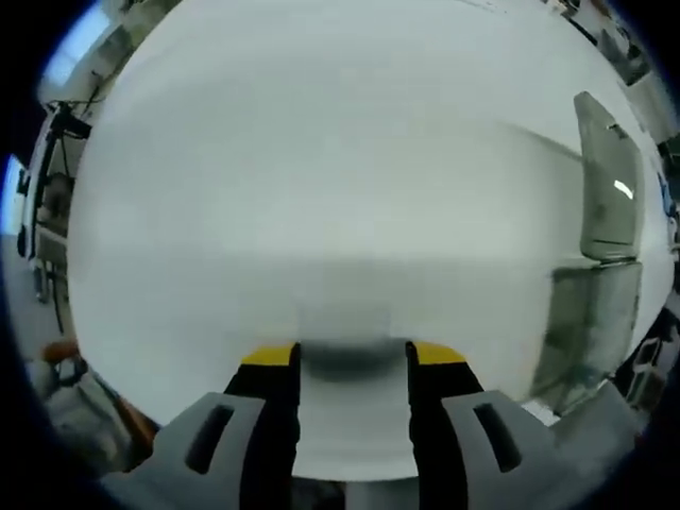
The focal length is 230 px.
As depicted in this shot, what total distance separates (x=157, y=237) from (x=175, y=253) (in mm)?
28

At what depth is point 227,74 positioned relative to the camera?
0.137 metres

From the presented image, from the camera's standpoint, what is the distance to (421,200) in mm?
128

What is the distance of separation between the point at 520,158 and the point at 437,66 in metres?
0.101

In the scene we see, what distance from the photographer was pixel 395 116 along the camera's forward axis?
131 millimetres

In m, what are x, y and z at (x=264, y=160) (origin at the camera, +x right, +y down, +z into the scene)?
(-0.055, -0.056, 0.132)

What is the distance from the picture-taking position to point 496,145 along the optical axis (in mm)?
128

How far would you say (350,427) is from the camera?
0.123m

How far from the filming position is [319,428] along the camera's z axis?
4.85 inches

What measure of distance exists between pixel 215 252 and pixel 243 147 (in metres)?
0.074

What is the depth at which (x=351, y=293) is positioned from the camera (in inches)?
5.00

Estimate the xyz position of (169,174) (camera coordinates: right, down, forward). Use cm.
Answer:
(-14.6, -5.9, 13.5)

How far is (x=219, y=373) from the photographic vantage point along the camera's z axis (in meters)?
0.127

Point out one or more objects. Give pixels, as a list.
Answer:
- clear plastic box [609, 192]

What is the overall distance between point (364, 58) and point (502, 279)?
0.194m
